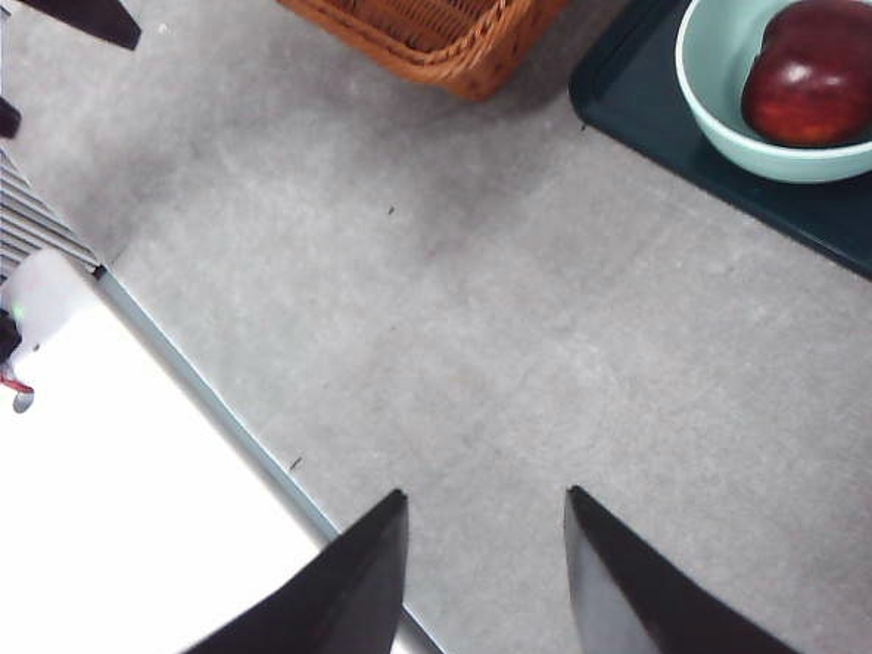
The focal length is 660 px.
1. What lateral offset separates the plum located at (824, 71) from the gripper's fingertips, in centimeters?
Roughly 14.1 cm right for the plum located at (824, 71).
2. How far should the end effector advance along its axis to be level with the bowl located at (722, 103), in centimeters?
About 24.3 cm, forward only.
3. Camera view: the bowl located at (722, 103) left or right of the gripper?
For the bowl located at (722, 103), it's right.
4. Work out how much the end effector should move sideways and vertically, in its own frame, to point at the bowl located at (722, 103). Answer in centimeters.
In the gripper's frame, pointing the fingers straight at the bowl located at (722, 103) calls for a shift of 11.6 cm right and 6.7 cm up.
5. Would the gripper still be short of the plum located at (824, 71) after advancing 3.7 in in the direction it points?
Yep
